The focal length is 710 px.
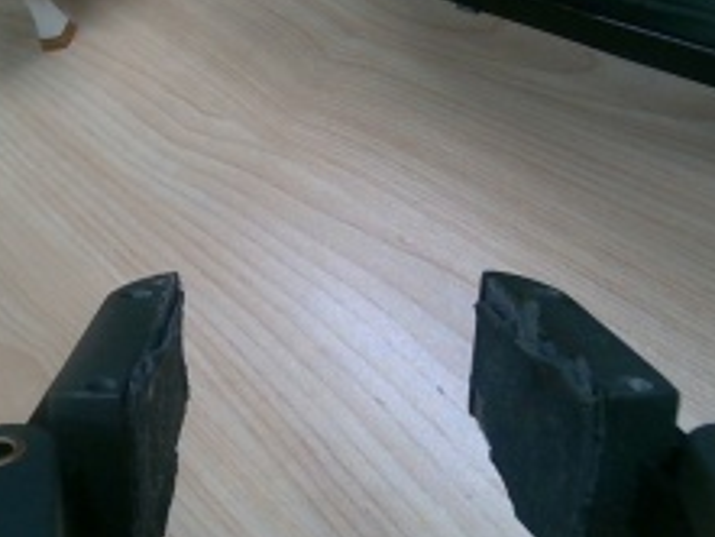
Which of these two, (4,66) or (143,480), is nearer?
(143,480)

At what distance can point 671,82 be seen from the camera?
0.247m

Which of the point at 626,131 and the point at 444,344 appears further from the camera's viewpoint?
the point at 626,131

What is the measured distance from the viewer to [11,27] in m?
0.379

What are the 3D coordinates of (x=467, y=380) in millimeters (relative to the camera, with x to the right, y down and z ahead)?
(31, 32, 204)

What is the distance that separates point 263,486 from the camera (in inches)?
7.83

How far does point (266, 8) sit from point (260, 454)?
21.4 cm

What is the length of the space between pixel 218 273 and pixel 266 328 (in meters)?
0.032

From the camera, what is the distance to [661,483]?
75 millimetres

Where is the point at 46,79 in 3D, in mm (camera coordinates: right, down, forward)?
(-157, -96, 341)

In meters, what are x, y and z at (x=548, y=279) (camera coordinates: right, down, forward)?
(0.056, 0.004, 0.217)

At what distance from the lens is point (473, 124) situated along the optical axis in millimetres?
257

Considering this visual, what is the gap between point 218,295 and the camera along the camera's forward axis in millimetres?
241

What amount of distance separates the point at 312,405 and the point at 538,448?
0.131 metres

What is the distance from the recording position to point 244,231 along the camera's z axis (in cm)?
25.4

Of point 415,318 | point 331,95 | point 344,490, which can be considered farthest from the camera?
point 331,95

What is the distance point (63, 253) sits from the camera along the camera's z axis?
27.0cm

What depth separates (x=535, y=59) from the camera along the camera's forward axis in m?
0.268

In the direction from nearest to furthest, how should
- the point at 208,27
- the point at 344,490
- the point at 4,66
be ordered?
the point at 344,490, the point at 208,27, the point at 4,66

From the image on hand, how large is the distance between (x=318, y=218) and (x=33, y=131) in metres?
0.163

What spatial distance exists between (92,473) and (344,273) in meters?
0.168

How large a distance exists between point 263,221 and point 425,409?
0.094 m
